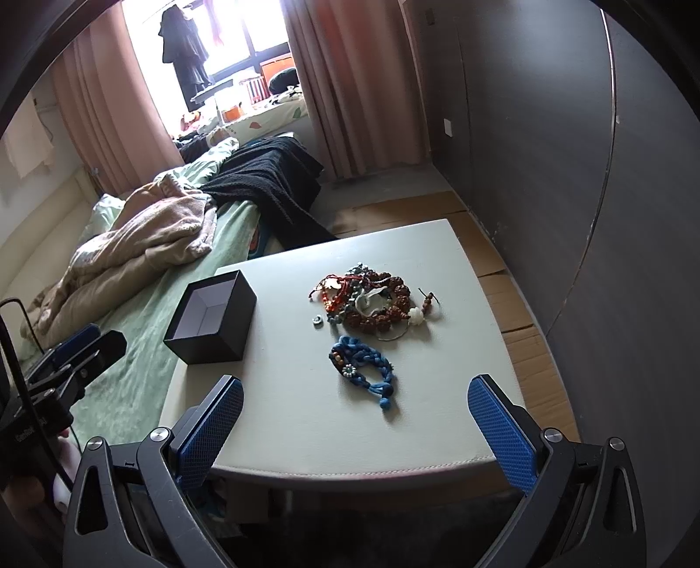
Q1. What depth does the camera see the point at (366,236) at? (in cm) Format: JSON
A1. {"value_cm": 44.0}

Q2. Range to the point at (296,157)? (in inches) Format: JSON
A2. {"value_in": 44.8}

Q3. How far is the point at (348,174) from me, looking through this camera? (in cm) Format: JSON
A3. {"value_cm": 160.2}

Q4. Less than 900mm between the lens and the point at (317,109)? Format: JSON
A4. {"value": false}

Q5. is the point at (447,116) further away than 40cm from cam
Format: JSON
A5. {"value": true}

